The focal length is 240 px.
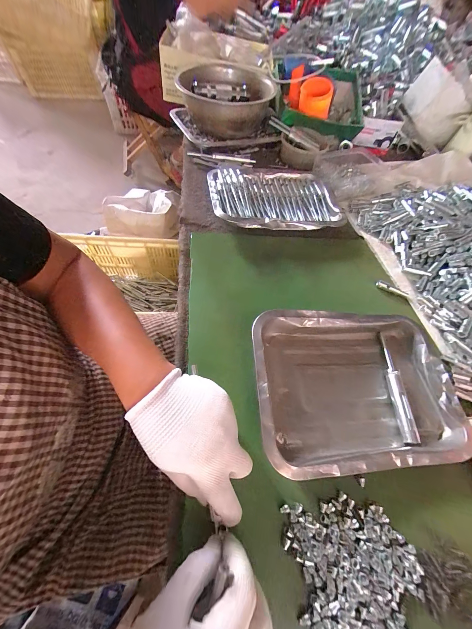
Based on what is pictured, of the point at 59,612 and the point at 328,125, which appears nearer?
the point at 59,612

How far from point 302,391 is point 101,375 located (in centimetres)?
29.1

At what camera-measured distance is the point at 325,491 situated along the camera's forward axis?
0.253 meters

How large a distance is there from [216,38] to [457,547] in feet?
3.506

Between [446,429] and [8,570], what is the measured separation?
0.514m

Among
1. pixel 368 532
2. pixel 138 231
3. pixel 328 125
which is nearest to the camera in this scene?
pixel 368 532

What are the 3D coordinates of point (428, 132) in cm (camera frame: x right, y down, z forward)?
(52.5, -49.6, 64.0)

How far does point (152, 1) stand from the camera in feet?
2.047

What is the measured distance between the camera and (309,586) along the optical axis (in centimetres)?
21.3

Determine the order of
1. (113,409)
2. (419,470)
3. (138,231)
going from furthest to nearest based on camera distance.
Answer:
(138,231)
(113,409)
(419,470)

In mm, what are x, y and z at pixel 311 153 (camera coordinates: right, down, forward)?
(176, -373, 546)

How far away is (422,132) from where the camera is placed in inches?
25.40

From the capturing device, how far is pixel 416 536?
0.788 ft

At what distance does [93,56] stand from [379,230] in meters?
2.182

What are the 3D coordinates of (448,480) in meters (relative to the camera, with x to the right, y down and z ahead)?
(0.244, 0.191, 0.270)

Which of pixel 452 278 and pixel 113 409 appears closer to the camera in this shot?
pixel 113 409

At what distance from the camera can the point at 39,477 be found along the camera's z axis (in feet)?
0.683

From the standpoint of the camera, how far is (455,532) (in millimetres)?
245

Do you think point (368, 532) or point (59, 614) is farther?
point (59, 614)

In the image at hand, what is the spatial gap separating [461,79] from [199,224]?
2.600 ft

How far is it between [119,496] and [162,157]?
4.913ft

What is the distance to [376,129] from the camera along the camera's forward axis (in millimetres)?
597

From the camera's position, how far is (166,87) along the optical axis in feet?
1.990
